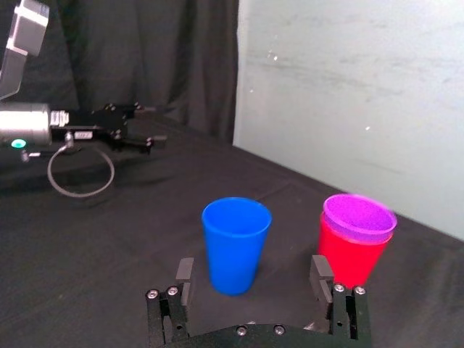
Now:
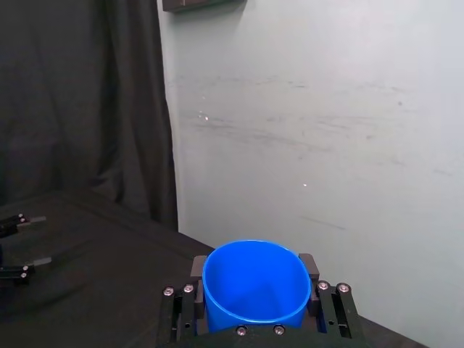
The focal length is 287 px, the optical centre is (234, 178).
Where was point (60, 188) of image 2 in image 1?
hidden
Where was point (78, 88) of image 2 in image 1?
[161, 15]
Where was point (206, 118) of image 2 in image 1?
[275, 58]
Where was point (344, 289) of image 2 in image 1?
on the gripper
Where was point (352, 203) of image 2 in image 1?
[414, 147]
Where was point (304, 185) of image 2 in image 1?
[367, 128]
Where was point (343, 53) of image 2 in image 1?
out of view
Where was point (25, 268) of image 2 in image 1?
[148, 141]
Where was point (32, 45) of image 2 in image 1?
out of view
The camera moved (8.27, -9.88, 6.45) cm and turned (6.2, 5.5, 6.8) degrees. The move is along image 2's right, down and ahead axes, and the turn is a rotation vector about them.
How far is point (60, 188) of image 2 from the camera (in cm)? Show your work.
Match in image 1: hidden, so can't triangulate
Depth by eye ≈ 79.8 cm
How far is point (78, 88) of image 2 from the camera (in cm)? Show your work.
Match in image 1: (161, 15)
Lens distortion: small
With the camera's turn undone = (161, 15) rotated by (-6.2, -5.5, -6.8) degrees = (119, 60)
Shift in x = 119 − 78 = 41 px
Pixels from centre = 119 − 234 = -115 px
Depth = (focal length × move right − pixels from centre × move ahead) / shift = (287 × 8.27 − (-115) × 6.45) / 41 = (2373.49 − (-741.75)) / 41 = 3115.24 / 41 = 76.0 cm
